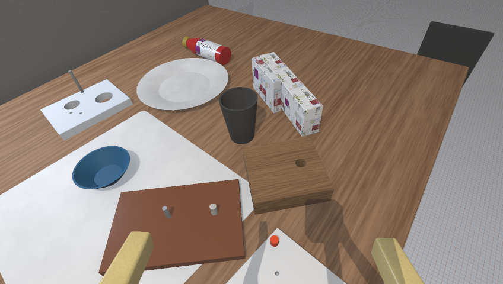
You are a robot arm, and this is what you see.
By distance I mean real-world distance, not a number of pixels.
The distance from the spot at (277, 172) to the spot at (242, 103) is 6.0 in.
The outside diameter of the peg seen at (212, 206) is 0.4 in.
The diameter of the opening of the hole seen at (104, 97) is 1.5 in.
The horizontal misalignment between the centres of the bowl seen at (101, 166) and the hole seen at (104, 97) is 8.7 in.
